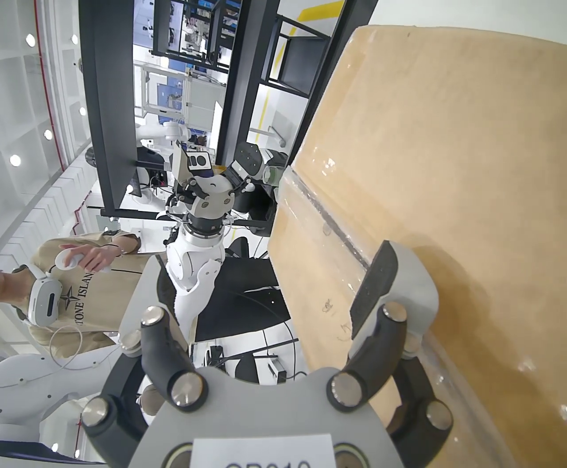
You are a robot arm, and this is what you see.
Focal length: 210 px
Where along the depth axis is the point at 138,312, counting from the camera?
a. 3.9 centimeters
b. 8.1 centimeters

b. 8.1 centimeters

What is the Euclidean distance between the point at 327,222 and the point at 475,214?
a. 5.1 centimeters
b. 9.6 centimeters
c. 17.8 centimeters

b. 9.6 centimeters

Distance of the point at 356,230 from the lens?
a. 6.8 centimeters
b. 14.2 centimeters
c. 9.8 centimeters

b. 14.2 centimeters

